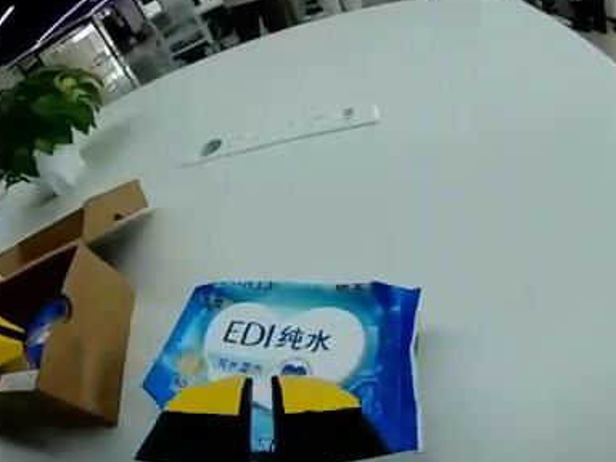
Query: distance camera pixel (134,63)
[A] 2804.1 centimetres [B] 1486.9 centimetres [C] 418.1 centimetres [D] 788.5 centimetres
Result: C
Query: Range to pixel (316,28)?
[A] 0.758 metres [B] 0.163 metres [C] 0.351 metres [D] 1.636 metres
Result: A
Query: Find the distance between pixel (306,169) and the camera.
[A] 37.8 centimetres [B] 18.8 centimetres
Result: A
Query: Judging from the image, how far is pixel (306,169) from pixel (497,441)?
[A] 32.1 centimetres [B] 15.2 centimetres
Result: A
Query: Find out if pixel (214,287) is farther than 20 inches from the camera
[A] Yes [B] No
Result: B
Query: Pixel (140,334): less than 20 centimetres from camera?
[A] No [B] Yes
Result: A
